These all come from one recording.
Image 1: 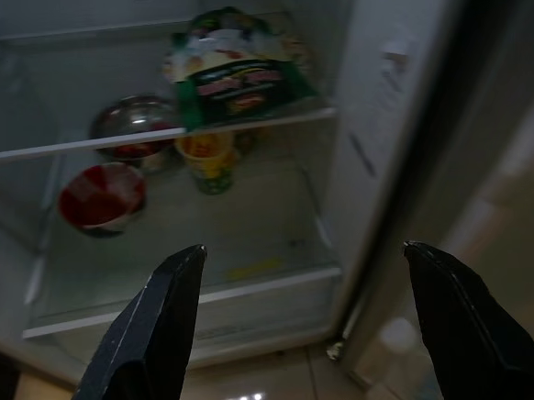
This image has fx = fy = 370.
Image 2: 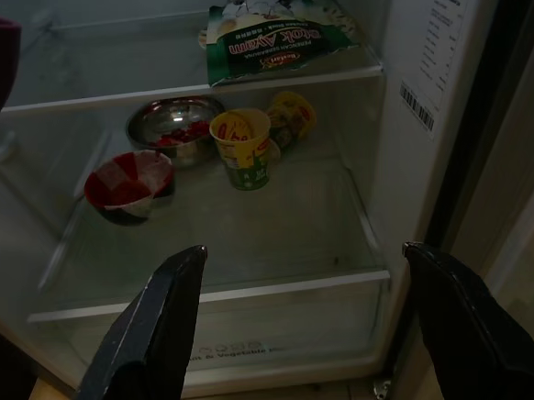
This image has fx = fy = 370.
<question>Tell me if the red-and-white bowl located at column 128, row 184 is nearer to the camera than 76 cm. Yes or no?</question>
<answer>Yes</answer>
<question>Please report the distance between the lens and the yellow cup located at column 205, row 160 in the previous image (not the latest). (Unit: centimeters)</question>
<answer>54.2</answer>
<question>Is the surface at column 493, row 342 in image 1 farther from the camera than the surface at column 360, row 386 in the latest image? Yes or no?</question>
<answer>No</answer>
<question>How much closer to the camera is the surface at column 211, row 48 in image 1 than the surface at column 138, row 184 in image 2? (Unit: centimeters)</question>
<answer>12.4</answer>
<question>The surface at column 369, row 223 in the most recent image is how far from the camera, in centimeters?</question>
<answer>50.0</answer>
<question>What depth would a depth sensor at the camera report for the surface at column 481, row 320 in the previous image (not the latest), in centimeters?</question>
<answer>7.4</answer>
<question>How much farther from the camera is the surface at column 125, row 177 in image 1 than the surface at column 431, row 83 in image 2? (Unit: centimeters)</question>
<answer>30.6</answer>
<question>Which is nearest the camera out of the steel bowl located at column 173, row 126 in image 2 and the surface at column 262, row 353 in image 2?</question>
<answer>surface at column 262, row 353 in image 2</answer>
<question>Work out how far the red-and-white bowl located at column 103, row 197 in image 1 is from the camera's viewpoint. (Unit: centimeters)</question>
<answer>58.8</answer>
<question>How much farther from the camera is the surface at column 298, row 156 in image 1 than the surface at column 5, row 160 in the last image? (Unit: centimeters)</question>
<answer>20.6</answer>
